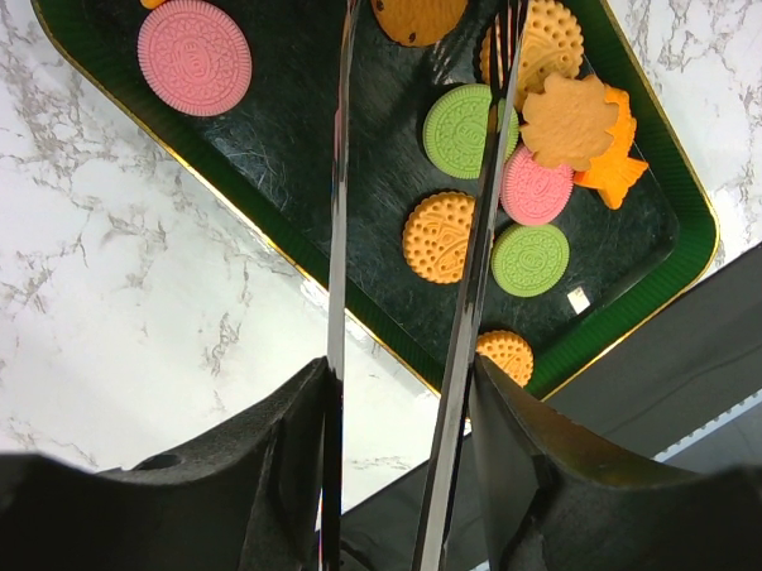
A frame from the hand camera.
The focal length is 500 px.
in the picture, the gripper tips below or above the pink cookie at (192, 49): below
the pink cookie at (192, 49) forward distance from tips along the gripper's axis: 13.0 centimeters
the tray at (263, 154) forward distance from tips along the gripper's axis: 12.3 centimeters
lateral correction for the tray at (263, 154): left
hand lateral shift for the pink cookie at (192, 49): left: 8.6 centimeters
